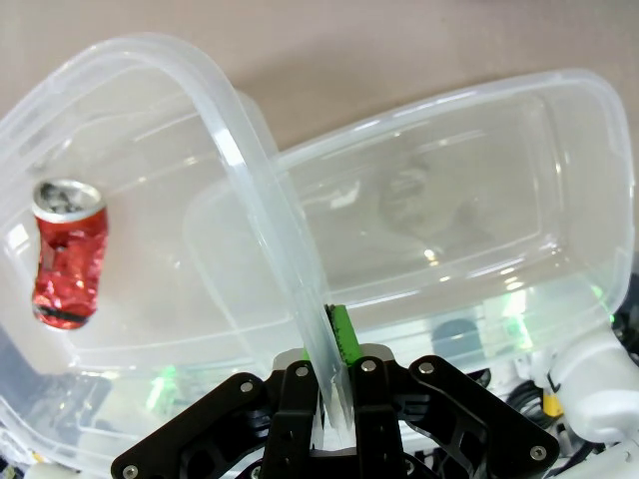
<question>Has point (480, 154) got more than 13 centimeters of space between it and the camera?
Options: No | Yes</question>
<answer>Yes</answer>
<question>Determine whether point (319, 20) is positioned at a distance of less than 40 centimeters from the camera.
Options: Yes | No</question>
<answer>Yes</answer>
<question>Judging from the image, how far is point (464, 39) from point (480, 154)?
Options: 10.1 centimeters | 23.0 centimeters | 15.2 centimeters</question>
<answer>10.1 centimeters</answer>
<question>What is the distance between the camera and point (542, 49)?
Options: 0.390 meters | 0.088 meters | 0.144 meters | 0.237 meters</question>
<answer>0.237 meters</answer>
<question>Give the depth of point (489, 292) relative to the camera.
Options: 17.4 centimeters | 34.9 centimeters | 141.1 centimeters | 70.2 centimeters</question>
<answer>34.9 centimeters</answer>
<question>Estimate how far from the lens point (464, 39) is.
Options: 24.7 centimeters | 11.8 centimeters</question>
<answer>24.7 centimeters</answer>
